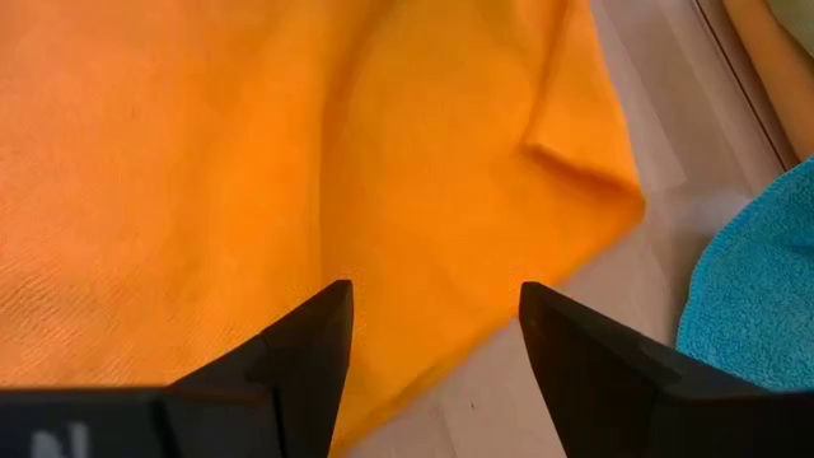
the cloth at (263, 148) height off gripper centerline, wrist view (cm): 2.7 up
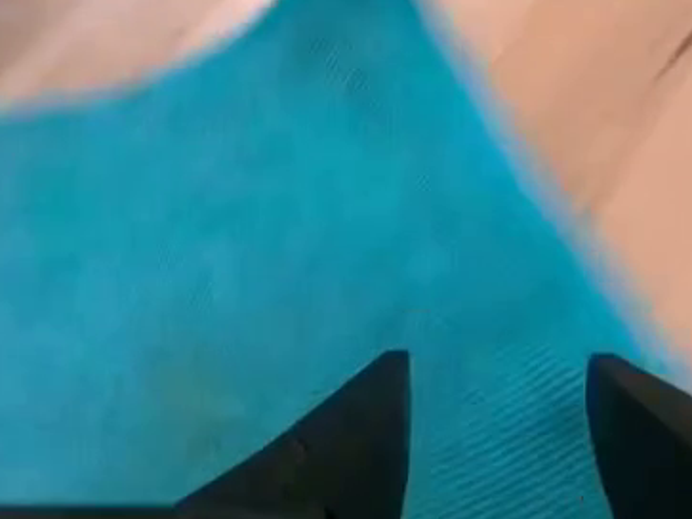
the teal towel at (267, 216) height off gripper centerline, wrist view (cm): 2.0 up
